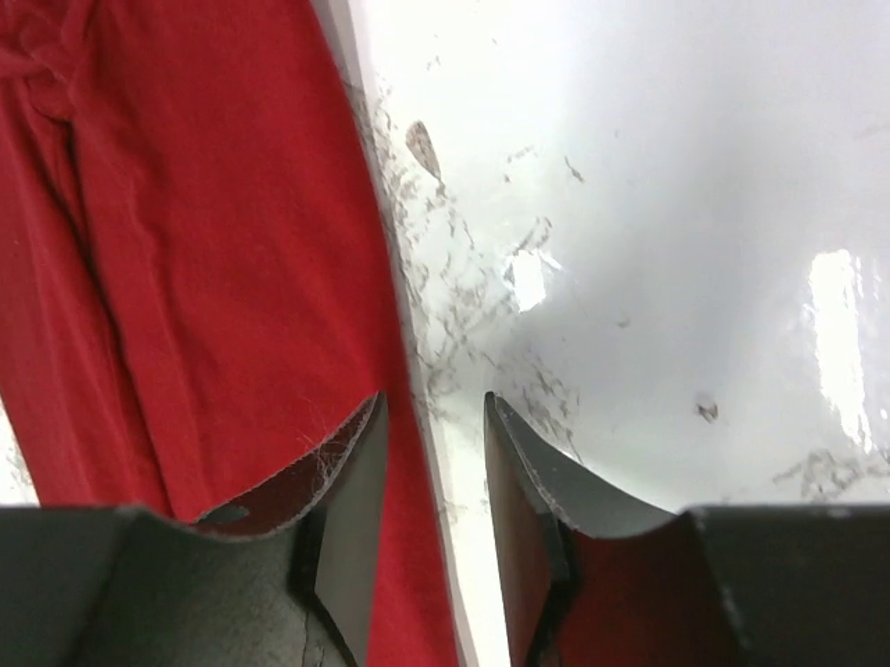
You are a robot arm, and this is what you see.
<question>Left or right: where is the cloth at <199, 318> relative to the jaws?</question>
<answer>left</answer>
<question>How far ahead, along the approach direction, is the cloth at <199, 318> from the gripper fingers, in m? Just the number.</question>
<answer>0.048</answer>
